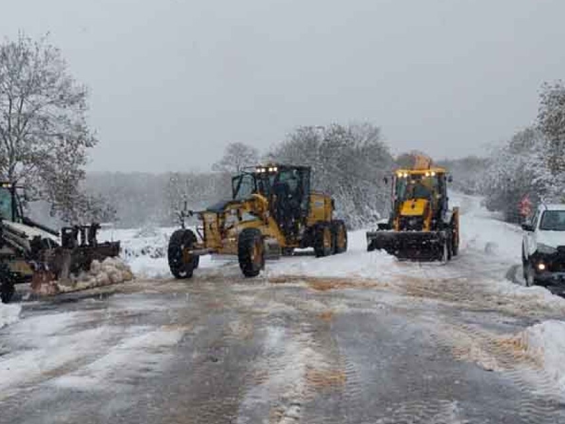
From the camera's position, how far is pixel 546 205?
14.5 m

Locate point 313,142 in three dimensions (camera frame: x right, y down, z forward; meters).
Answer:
(3.07, -6.91, 66.09)

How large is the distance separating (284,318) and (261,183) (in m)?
8.34

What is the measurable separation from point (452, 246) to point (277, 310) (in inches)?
447

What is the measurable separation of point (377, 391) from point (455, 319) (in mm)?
4013

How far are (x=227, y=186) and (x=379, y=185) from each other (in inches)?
645

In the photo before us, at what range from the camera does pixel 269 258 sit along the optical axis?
17.3 m

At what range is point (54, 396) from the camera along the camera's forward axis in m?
5.83

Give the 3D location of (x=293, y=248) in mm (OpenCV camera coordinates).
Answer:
(319, 1031, 18826)

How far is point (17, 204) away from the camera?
14.6 metres

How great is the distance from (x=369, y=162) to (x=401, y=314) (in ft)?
198

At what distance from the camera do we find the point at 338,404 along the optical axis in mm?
5464

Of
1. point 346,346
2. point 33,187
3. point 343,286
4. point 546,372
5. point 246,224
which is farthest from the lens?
point 33,187

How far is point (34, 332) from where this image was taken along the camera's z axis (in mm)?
9057

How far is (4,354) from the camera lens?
770 cm

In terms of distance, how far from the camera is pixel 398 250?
18.3m

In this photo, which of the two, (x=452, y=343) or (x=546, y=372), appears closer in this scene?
(x=546, y=372)

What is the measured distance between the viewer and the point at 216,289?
13.7 m

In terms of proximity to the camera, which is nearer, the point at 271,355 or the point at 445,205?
the point at 271,355

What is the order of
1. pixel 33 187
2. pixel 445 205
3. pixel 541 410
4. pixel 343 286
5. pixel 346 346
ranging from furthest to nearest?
pixel 33 187, pixel 445 205, pixel 343 286, pixel 346 346, pixel 541 410

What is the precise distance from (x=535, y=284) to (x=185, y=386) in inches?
346

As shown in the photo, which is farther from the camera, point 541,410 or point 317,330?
point 317,330

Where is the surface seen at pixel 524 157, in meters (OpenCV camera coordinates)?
(24.60, -5.55, 68.29)
